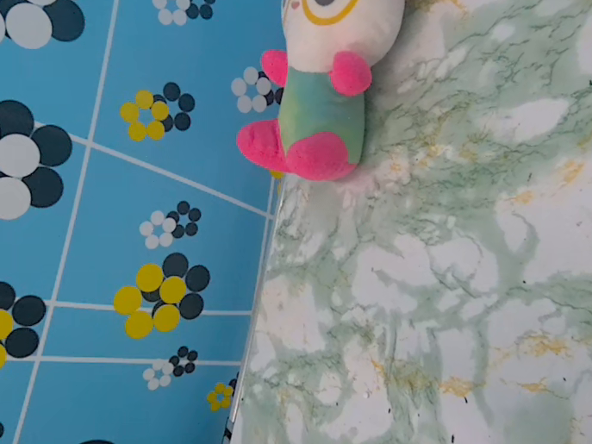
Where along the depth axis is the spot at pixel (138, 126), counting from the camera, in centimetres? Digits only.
57.3
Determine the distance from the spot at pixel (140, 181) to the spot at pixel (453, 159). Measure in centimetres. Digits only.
32.5
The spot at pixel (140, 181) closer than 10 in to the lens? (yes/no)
No.
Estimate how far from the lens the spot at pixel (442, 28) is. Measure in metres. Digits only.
0.418
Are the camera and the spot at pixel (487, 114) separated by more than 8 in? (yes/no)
Yes.
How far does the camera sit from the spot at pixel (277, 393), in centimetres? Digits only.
52.8
